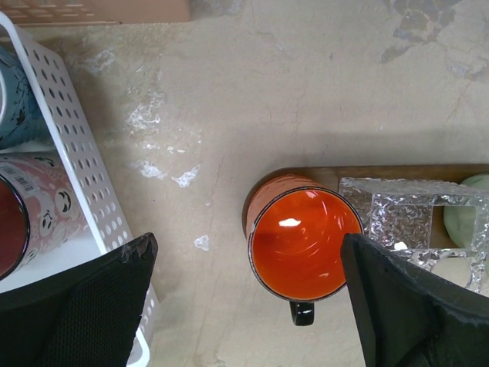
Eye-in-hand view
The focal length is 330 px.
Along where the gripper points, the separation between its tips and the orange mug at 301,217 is 11 cm.
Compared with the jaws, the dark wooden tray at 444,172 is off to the right.
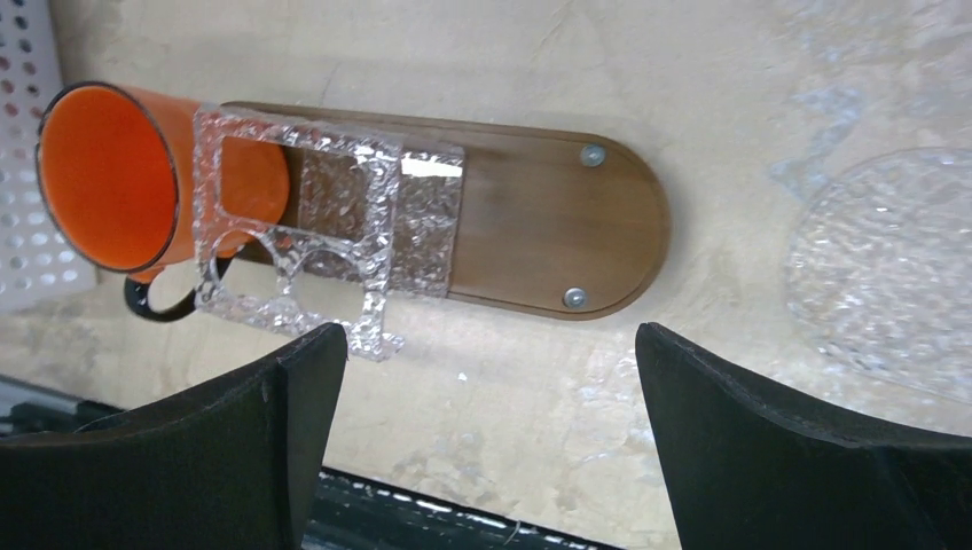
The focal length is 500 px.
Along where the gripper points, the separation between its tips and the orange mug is 14 cm.
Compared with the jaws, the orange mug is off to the left.
